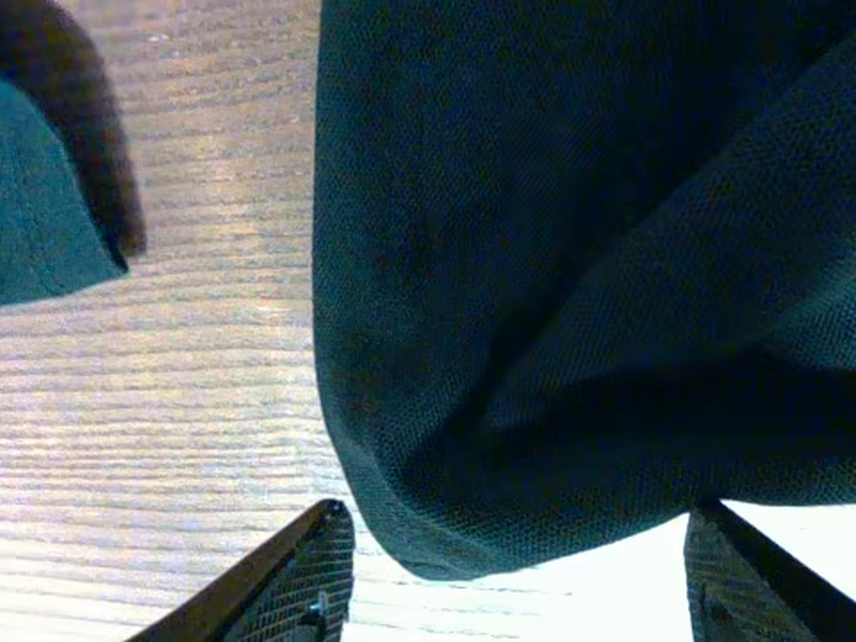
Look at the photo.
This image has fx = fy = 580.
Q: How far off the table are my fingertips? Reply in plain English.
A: The fingertips are 3cm off the table.
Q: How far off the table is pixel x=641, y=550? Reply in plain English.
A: Measured up from the table, pixel x=641, y=550 is at 0cm.
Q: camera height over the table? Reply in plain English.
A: The lens's height over the table is 11cm.
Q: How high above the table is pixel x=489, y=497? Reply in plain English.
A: Measured up from the table, pixel x=489, y=497 is at 2cm.
